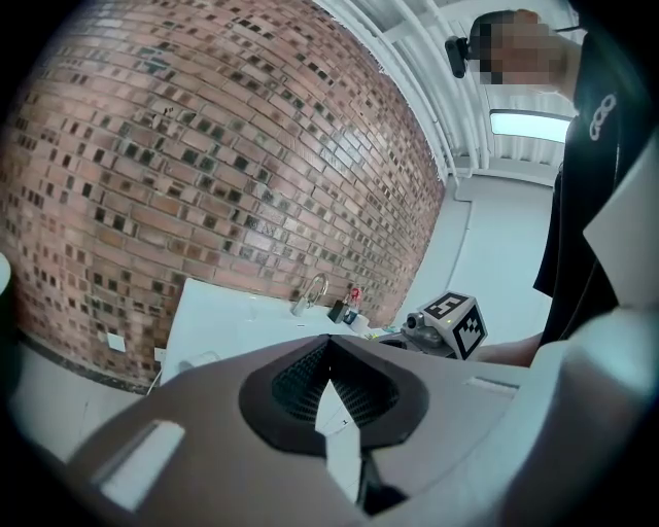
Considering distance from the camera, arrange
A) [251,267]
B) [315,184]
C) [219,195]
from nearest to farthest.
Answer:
[219,195] → [251,267] → [315,184]

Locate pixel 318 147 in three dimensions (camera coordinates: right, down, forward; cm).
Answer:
(-5.2, -51.3, 61.4)

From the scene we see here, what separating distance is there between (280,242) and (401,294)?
56.61 inches

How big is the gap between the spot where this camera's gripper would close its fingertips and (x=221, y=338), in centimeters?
46.7

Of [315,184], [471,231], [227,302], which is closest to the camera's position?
[227,302]

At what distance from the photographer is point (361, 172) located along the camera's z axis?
2.623ft

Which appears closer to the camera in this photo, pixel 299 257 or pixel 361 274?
pixel 299 257

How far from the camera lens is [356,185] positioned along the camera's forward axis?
0.806 m

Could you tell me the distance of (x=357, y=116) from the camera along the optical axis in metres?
0.666

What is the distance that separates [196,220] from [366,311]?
49.71 inches

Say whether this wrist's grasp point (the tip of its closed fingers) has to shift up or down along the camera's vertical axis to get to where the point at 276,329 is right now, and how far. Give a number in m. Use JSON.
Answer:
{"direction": "down", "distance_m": 0.228}

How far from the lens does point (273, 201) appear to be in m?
0.586

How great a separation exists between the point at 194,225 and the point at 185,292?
0.781 ft

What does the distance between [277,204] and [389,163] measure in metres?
0.809

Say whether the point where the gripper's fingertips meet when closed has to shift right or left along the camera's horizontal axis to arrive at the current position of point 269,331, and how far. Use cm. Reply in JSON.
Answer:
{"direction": "left", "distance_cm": 24.3}

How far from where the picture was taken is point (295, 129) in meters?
0.528

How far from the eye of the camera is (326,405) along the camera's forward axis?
0.409m

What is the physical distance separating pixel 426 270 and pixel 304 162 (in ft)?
5.479

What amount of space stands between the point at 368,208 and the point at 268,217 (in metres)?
0.594

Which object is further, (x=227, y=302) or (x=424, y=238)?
(x=424, y=238)

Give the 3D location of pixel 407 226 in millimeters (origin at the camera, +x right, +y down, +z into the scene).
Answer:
(667, -293, 1254)

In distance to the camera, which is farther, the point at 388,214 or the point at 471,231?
the point at 471,231

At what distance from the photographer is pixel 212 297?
19.52 inches

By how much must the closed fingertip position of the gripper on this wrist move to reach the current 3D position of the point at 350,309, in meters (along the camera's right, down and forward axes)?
(0.122, 0.258, 0.853)

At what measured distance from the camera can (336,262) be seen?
0.891m

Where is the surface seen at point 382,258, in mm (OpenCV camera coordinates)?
(402, -14, 1164)

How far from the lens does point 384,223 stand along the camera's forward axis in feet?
3.442
